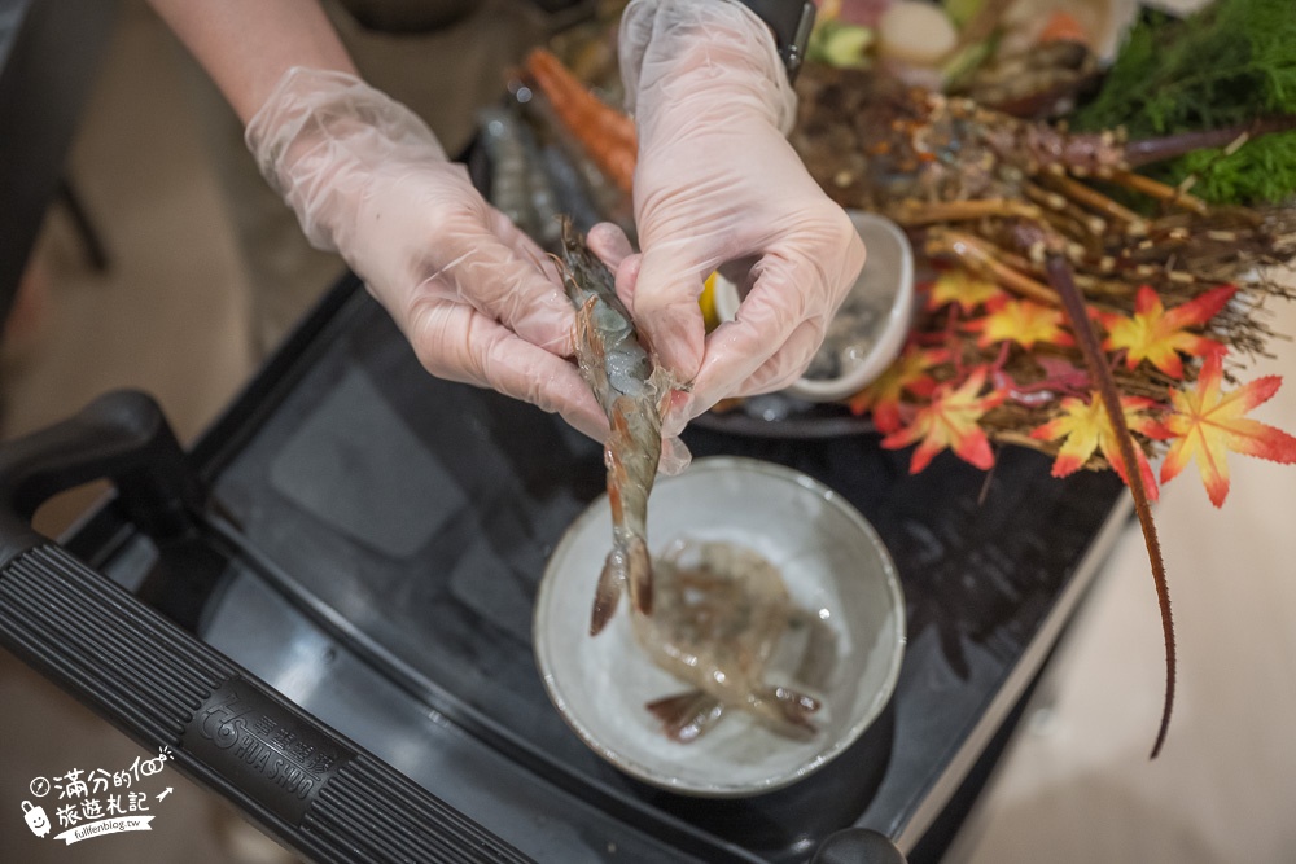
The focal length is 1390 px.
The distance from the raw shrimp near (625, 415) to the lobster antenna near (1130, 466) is 8.0 inches.
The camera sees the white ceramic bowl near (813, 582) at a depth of 24.6 inches.
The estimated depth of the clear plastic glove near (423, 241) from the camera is 22.4 inches.
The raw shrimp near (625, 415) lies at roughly 20.5 inches from the camera.
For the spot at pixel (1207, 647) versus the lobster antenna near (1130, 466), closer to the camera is the lobster antenna near (1130, 466).
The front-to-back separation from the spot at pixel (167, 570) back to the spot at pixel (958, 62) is 6.7 inches.
